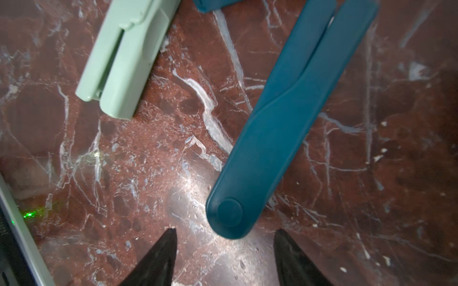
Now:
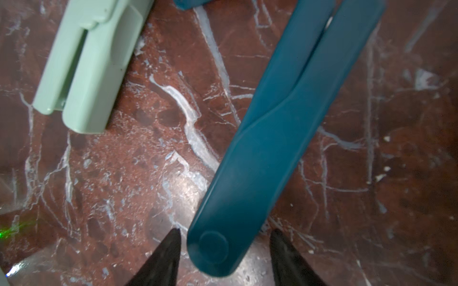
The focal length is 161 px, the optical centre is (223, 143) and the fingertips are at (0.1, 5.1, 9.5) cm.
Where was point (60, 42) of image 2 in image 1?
[101, 40]
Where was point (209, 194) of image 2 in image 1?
[226, 168]
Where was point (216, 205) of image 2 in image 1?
[232, 177]
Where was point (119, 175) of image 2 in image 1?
[143, 157]
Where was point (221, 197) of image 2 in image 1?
[236, 170]
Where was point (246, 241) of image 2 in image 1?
[257, 207]
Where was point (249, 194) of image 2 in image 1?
[260, 167]
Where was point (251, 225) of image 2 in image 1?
[262, 193]
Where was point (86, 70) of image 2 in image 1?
[121, 64]
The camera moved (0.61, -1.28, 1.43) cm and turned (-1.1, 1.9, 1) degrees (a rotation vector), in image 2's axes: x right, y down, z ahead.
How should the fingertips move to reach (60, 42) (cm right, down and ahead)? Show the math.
In image 1: (101, 40)
Lens distortion: small
With the camera's turn undone = (101, 40) rotated by (1.1, -1.9, -1) degrees = (89, 35)
Disparity in x = 89 - 60 = 29 px
Pixels from centre = 89 - 223 = -134 px
Depth = (focal length · move right - pixels from centre · move ahead) / disparity = (161 · 0.61 - (-134) · 1.43) / 29 = (98.21 - (-191.62)) / 29 = 289.83 / 29 = 10.0 cm
Right of the camera ≈ -10.2 cm
Down from the camera ≈ -5.9 cm
Offset = (right, down, depth) - fingertips = (-10.2, -5.9, 10.0) - (0.1, 5.1, 9.5) = (-10.3, -11.0, 0.5) cm
Between the fingers? no
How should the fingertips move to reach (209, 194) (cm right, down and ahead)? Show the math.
In image 1: (226, 168)
Lens distortion: small
With the camera's turn undone = (226, 168) rotated by (1.1, -1.9, -1) degrees = (221, 165)
Disparity in y = 165 - 194 = -29 px
Pixels from centre = 165 - 143 = 22 px
Depth = (focal length · move down - pixels from centre · move ahead) / disparity = (161 · (-1.28) - 22 · 1.43) / (-29) = (-206.08 - 31.46) / (-29) = -237.54 / (-29) = 8.2 cm
Right of the camera ≈ -0.7 cm
Down from the camera ≈ 2.4 cm
Offset = (right, down, depth) - fingertips = (-0.7, 2.4, 8.2) - (0.1, 5.1, 9.5) = (-0.8, -2.7, -1.3) cm
Between the fingers? no
